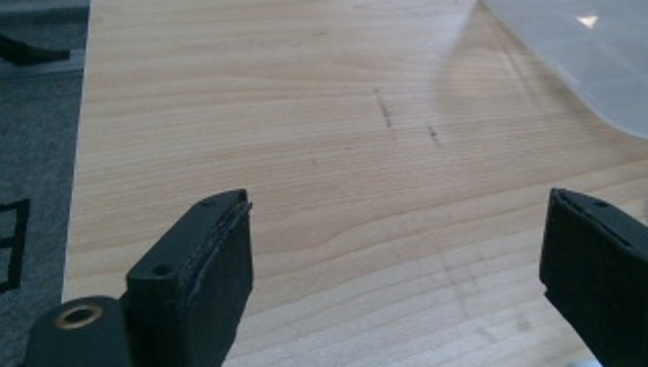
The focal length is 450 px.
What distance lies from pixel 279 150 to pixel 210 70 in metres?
0.070

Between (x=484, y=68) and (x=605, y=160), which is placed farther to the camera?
(x=484, y=68)

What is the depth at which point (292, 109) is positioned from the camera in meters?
0.233

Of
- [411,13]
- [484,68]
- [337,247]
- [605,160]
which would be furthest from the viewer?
[411,13]

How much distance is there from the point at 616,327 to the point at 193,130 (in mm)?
193

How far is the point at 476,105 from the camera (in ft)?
0.786

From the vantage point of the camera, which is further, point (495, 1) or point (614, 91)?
point (495, 1)

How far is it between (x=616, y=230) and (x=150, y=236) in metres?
0.164

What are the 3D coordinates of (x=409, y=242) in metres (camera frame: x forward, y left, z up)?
(0.187, -0.036, -0.025)

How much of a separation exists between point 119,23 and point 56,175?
2.774 ft

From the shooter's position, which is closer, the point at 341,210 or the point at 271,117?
the point at 341,210

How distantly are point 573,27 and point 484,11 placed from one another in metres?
0.069

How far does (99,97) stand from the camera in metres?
0.234

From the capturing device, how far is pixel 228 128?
0.733 feet

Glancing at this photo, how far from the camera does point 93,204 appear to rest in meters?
0.194

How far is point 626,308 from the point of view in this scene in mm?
74

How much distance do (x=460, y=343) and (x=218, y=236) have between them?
0.115 metres

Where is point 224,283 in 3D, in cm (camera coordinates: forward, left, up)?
(8.5, 1.9, -1.9)

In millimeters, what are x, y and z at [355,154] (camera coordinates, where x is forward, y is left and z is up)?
(216, -16, 14)

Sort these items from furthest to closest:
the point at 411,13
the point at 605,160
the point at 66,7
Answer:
1. the point at 66,7
2. the point at 411,13
3. the point at 605,160

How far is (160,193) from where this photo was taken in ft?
0.651

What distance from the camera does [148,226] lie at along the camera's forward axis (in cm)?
18.8

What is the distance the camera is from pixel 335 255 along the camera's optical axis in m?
0.182
